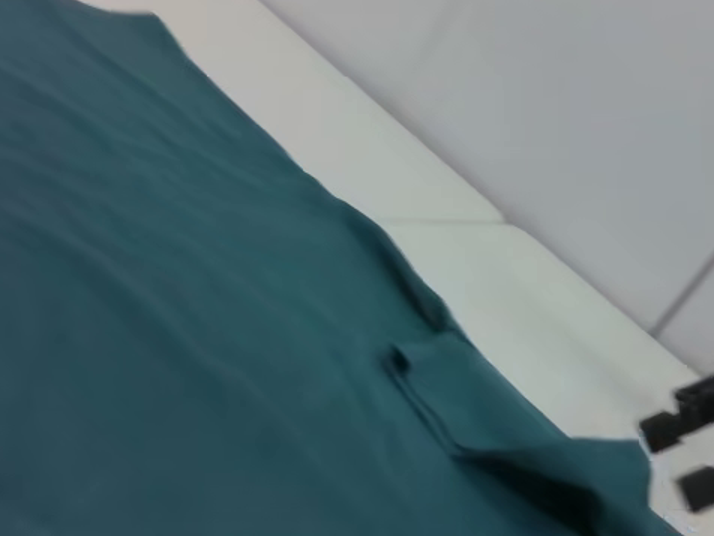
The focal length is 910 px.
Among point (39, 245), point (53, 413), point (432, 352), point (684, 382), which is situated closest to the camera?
point (53, 413)

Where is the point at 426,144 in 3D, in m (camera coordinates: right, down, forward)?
(0.077, -0.136, 1.003)

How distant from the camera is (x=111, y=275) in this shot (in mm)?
460

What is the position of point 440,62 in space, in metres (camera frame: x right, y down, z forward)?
(0.091, -0.224, 0.990)

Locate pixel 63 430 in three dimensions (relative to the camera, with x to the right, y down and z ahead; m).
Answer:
(-0.111, 0.062, 0.355)

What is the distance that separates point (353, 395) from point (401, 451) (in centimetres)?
4.0

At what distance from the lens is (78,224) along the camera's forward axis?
0.48 meters

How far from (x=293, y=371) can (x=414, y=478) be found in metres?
0.08

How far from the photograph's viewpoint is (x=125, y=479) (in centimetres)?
35.0

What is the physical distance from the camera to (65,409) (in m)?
0.36

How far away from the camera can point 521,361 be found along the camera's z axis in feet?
2.13

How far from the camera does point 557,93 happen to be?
0.91 m

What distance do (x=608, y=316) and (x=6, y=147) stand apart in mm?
552

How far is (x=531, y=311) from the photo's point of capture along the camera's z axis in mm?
746

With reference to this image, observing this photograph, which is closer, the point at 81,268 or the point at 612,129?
the point at 81,268

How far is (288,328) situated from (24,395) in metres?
0.17

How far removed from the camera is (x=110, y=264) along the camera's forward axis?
0.47 m

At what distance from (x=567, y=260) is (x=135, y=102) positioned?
0.46 meters

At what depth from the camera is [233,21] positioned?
988 mm

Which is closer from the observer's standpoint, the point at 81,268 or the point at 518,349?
the point at 81,268

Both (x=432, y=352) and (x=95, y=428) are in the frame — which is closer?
(x=95, y=428)

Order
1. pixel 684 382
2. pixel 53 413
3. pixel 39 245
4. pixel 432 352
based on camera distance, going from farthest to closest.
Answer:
pixel 684 382
pixel 432 352
pixel 39 245
pixel 53 413

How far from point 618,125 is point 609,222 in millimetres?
95
